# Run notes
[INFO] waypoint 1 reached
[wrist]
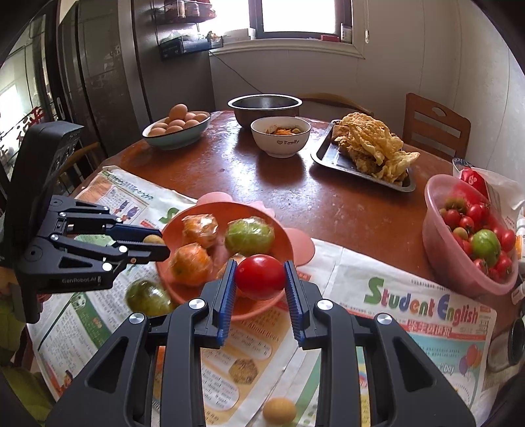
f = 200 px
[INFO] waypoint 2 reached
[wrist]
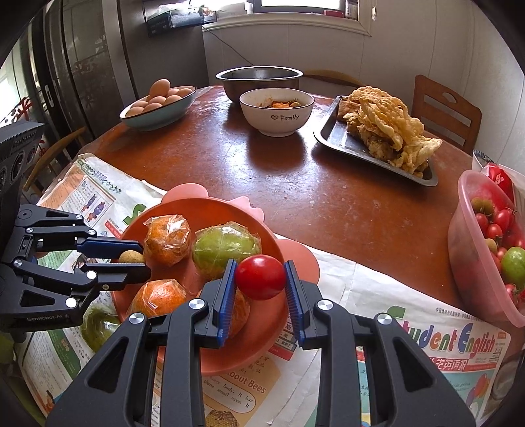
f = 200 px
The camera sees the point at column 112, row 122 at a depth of 67.0 cm.
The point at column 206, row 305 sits 7.8 cm from the camera.
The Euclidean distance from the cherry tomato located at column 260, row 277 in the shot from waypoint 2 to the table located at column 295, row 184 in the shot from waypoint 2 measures 14.6 cm.
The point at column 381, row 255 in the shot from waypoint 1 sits 21.0 cm from the camera.
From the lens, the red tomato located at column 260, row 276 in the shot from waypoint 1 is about 10.4 cm away.
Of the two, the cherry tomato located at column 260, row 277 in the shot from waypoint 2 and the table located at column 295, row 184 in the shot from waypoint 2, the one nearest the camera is the cherry tomato.
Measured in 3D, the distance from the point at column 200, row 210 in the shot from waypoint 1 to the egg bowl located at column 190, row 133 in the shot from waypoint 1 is 26.1 cm.
